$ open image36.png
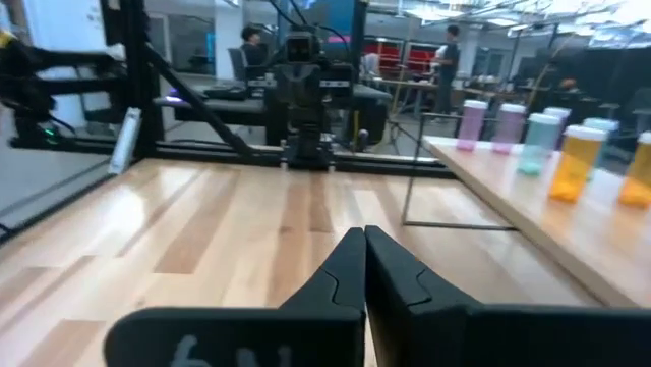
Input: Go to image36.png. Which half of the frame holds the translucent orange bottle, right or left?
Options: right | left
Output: right
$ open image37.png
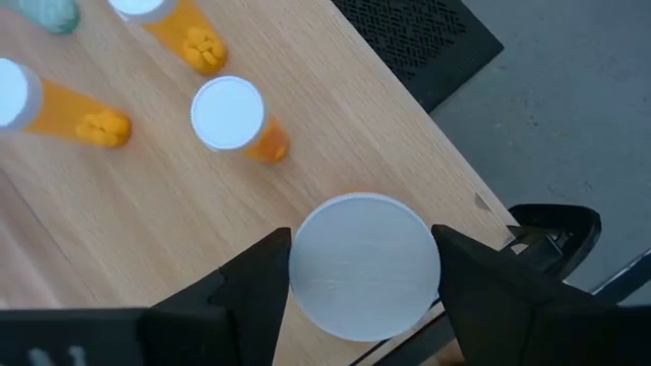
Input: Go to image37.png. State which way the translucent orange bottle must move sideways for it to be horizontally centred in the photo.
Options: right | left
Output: right
